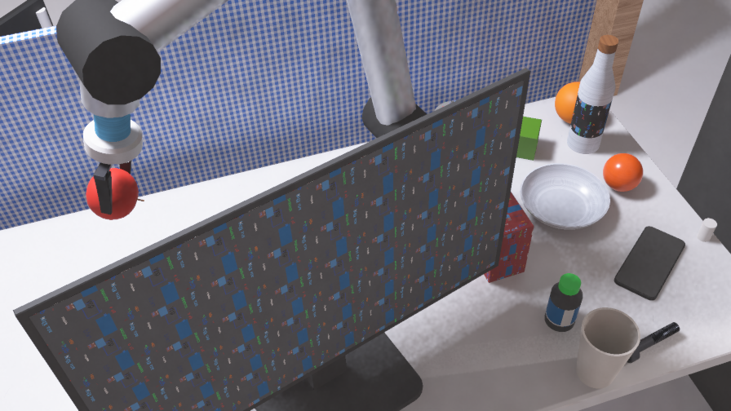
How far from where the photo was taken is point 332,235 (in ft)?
2.746

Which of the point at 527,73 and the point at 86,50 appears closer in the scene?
the point at 86,50

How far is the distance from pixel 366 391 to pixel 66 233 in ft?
1.985

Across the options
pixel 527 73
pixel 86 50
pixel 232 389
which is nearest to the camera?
pixel 86 50

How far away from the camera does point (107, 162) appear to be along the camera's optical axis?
894mm

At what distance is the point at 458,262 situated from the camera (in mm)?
1046

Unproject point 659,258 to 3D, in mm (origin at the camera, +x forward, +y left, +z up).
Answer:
(1204, -474, -86)

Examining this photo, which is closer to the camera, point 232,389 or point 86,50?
point 86,50

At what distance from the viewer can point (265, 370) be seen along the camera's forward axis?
36.86 inches

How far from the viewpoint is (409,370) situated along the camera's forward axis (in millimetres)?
1079

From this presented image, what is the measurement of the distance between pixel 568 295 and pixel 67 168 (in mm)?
882

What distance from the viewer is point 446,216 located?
95.1 cm

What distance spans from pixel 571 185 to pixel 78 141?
864 mm

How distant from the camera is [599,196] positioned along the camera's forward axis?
1283 mm

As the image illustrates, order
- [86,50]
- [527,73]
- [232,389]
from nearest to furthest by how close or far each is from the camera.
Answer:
[86,50], [527,73], [232,389]

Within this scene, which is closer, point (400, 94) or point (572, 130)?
point (400, 94)

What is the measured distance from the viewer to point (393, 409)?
1.039 meters

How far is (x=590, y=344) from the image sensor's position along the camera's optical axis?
988 mm

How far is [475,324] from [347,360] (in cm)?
20.5

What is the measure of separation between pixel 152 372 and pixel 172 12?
0.388 metres

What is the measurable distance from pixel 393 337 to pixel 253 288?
371 mm

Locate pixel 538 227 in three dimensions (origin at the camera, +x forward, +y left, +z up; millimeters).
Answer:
(1267, -292, -37)

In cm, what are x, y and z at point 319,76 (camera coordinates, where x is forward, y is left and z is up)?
(135.6, 8.4, 23.5)
